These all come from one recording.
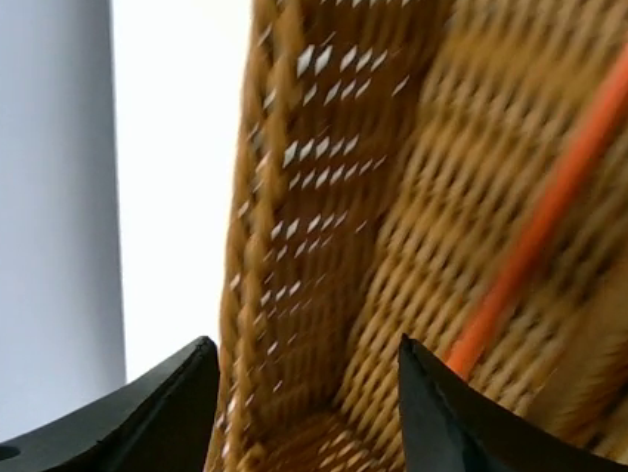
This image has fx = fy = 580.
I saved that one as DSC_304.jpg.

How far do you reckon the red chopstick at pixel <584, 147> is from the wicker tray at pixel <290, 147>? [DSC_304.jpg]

Around 7.6 cm.

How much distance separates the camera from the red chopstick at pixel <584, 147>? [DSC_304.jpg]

Around 14.2 cm.

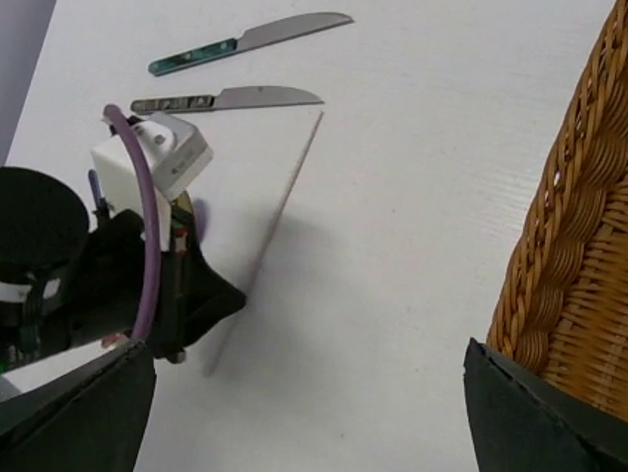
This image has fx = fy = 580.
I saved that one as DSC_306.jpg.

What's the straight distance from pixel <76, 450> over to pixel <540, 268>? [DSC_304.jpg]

Around 13.1 cm.

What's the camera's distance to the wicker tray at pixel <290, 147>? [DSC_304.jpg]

Around 16.2 cm.

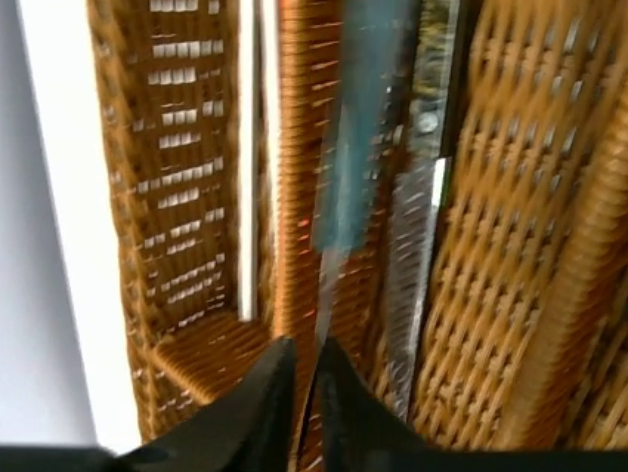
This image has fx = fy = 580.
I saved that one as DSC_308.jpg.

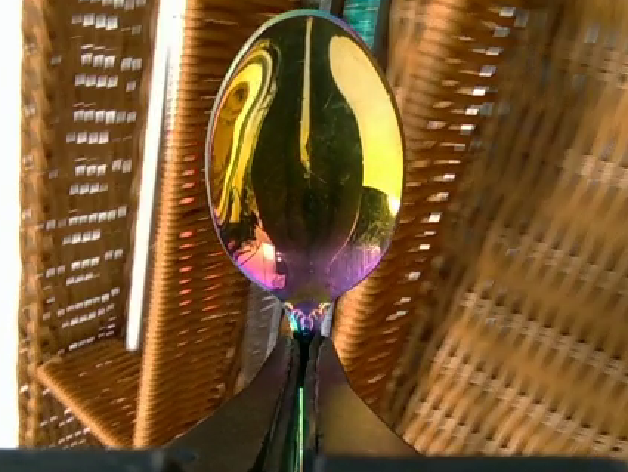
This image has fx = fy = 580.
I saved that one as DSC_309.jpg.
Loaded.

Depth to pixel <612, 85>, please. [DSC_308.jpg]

Around 15.4 cm.

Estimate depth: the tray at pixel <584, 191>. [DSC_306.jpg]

Around 29.8 cm.

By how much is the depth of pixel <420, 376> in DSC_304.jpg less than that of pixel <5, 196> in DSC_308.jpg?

34.2 cm.

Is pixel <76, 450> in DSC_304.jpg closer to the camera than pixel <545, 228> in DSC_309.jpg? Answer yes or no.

Yes.

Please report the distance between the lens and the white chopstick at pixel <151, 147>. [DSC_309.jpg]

Around 29.9 cm.

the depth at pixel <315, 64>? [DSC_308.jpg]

Around 16.1 cm.

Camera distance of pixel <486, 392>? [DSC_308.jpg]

Around 21.0 cm.

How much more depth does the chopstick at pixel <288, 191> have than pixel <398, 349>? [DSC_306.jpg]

Around 8.7 cm.

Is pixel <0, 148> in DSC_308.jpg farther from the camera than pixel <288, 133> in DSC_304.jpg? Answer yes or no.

Yes.

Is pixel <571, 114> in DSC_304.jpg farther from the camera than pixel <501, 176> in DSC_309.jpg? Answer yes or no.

No.

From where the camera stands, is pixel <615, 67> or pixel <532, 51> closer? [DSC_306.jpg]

Pixel <615, 67>.

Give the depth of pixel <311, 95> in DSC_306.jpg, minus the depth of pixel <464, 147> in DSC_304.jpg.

30.0 cm.

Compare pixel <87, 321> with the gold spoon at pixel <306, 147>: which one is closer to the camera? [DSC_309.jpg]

The gold spoon at pixel <306, 147>.

